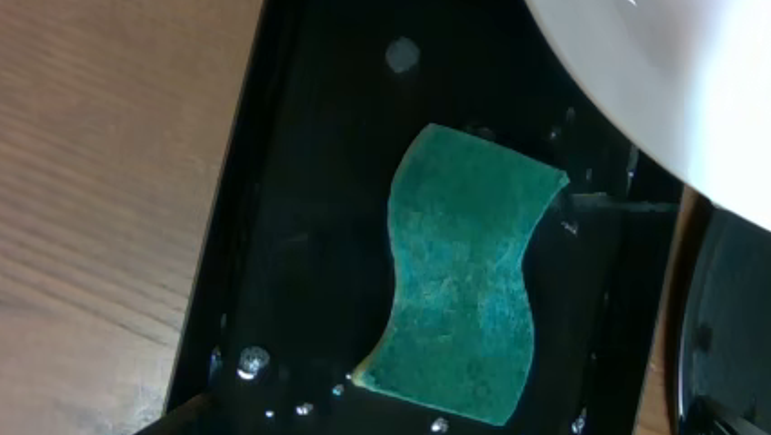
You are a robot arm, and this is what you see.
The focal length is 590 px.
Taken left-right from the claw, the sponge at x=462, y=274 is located 0.4 centimetres to the right.
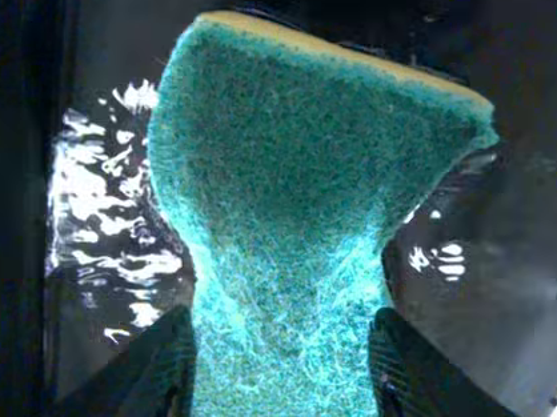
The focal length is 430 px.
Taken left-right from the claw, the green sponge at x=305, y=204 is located 0.6 centimetres to the right.
